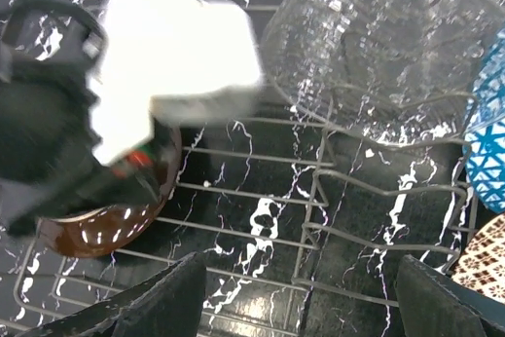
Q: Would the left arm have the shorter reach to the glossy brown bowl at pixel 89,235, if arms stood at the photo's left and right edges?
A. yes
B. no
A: A.
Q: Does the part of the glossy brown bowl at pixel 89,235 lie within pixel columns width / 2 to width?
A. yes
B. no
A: B.
